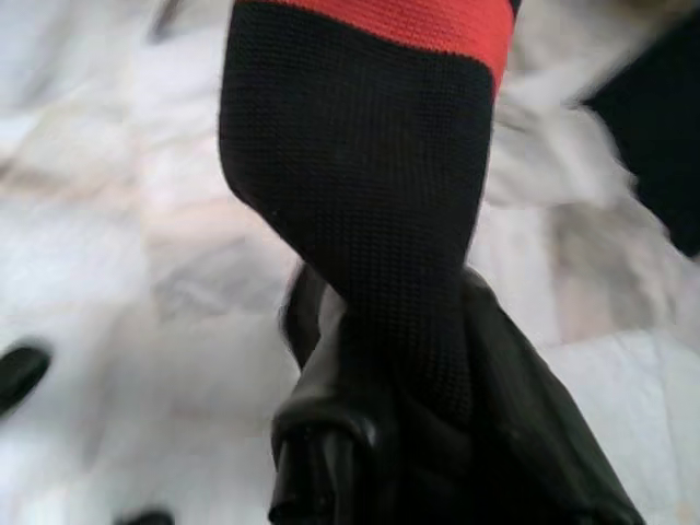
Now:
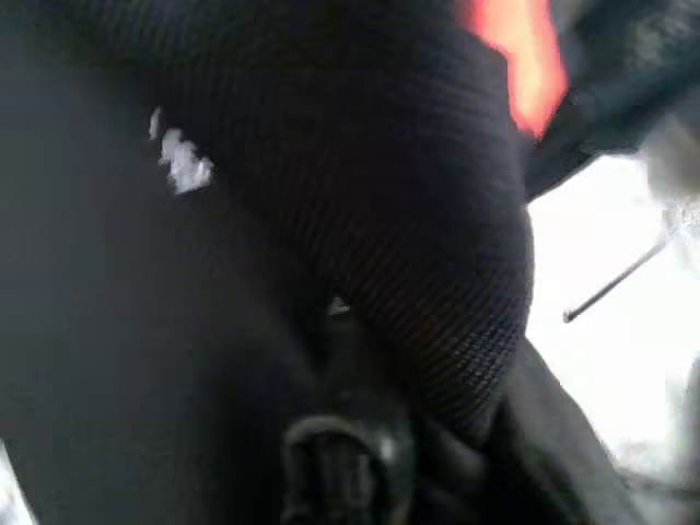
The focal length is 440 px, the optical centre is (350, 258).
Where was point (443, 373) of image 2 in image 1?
on the gripper
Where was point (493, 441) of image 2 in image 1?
on the gripper
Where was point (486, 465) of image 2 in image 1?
on the gripper
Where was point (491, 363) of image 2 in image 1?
on the gripper
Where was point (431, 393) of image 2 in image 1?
on the gripper
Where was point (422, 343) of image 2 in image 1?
on the gripper
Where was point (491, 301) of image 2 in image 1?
on the gripper
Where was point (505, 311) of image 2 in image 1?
on the gripper
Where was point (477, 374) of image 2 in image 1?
on the gripper
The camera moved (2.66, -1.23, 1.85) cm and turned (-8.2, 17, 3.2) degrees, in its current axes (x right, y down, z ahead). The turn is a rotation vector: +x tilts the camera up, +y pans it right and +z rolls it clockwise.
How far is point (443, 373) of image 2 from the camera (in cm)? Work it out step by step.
Same point in image 1: it moves with the camera, so can't triangulate
Depth by eye ≈ 5.4 cm
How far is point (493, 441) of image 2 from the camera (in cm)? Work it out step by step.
Same point in image 1: it moves with the camera, so can't triangulate
Depth by eye ≈ 6.1 cm
